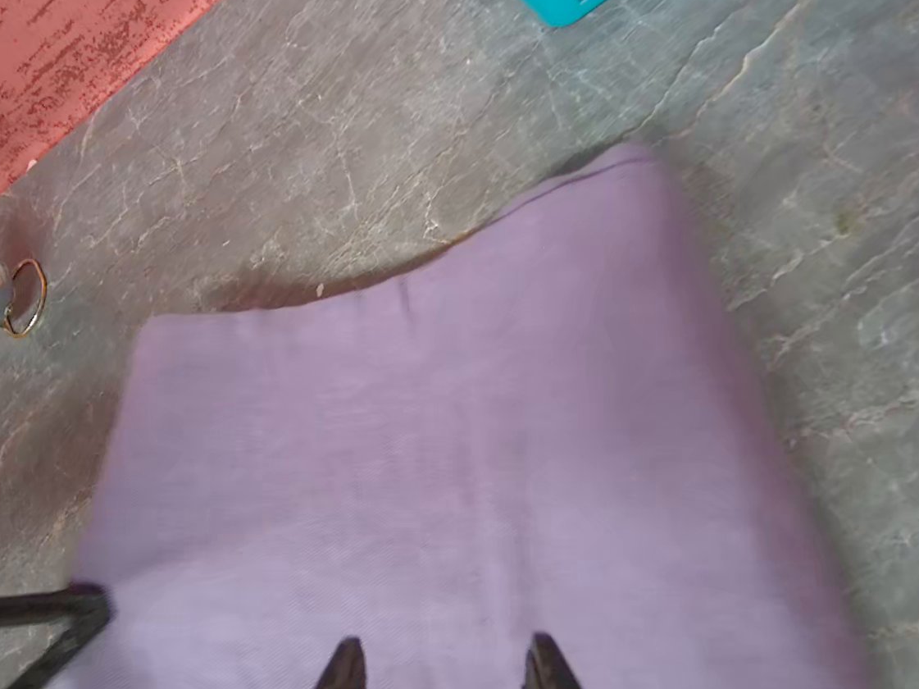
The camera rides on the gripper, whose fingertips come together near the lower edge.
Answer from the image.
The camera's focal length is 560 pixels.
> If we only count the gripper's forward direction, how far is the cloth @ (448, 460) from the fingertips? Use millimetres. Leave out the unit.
128
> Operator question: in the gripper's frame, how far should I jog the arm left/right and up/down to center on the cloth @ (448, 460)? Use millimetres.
7 right; 54 down
